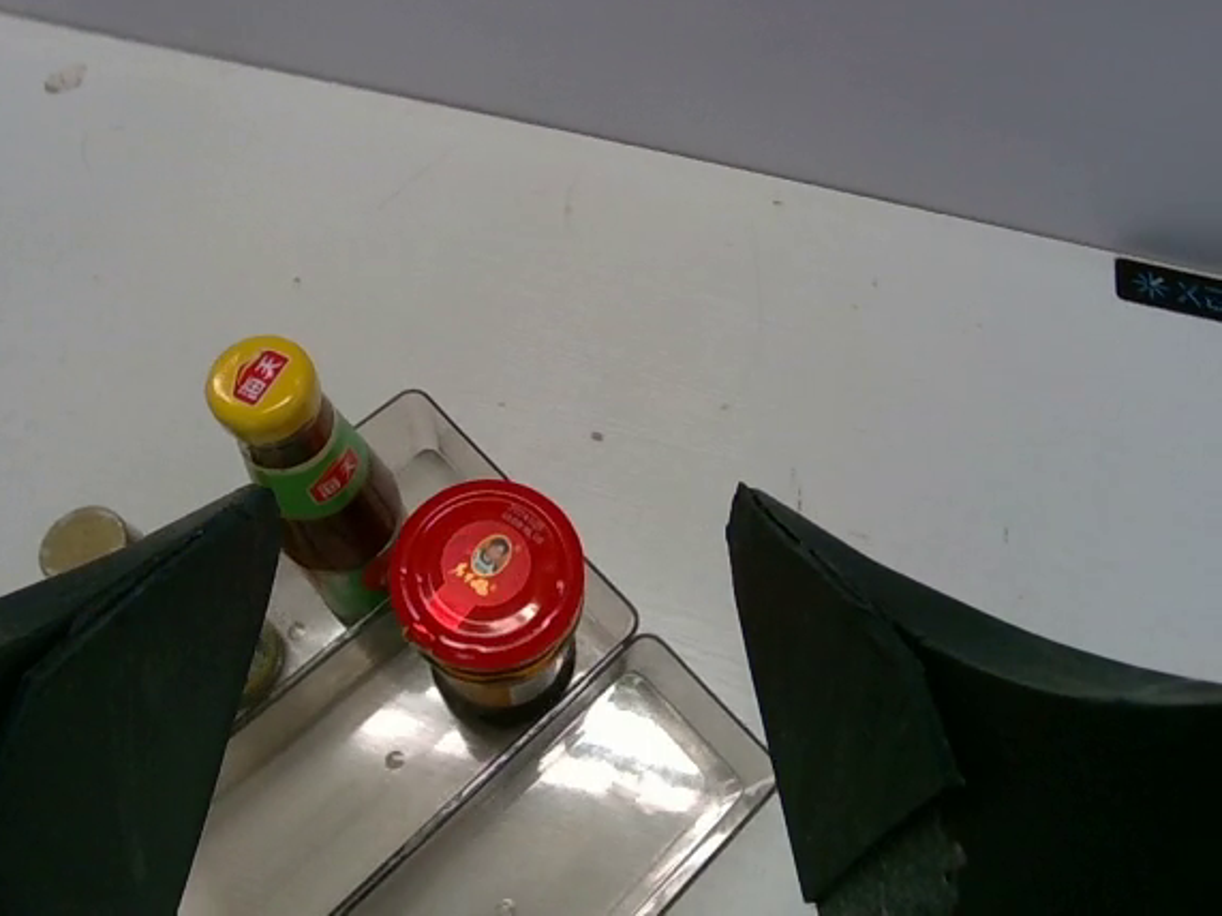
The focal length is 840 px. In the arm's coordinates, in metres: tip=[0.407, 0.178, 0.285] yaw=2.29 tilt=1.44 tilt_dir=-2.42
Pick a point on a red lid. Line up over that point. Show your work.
Red lid: pixel (486, 568)
Going straight down, the gripper lands at: (534, 761)
Gap right in the image: about -0.013 m
Gap up in the image: about 0.038 m
Image right, in the arm's axes = (cos(yaw), sin(yaw)) = (cos(2.29), sin(2.29)) = (-0.659, 0.752)
Image up, in the arm's axes = (-sin(yaw), cos(yaw)) = (-0.752, -0.659)
Move = gap right * image right + gap up * image up = -0.013 * (-0.659, 0.752) + 0.038 * (-0.752, -0.659) = (-0.020, -0.035) m
Goal = tip + move = (0.407, 0.178) + (-0.020, -0.035) = (0.387, 0.143) m
Distance to move = sqrt((-0.020)^2 + (-0.035)^2) = 0.040 m
Lined up before moving (within 0.02 m)? 0.040 >= 0.02, so no
